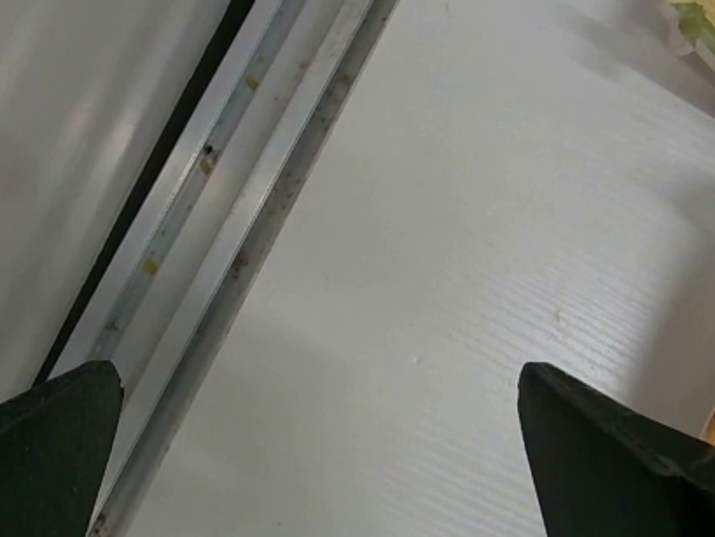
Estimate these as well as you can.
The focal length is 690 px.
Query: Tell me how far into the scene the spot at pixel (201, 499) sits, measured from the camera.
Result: About 23.1 cm
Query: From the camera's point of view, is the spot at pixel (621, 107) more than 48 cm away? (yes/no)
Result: No
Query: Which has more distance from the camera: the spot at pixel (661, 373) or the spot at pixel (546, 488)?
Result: The spot at pixel (661, 373)
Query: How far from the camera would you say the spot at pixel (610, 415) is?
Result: About 10.7 cm
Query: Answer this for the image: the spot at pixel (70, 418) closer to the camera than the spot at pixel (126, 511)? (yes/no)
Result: Yes
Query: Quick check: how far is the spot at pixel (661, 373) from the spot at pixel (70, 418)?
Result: About 20.3 cm
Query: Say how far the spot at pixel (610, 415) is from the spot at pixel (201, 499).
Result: About 16.5 cm
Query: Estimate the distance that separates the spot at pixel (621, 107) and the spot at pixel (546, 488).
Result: About 17.2 cm
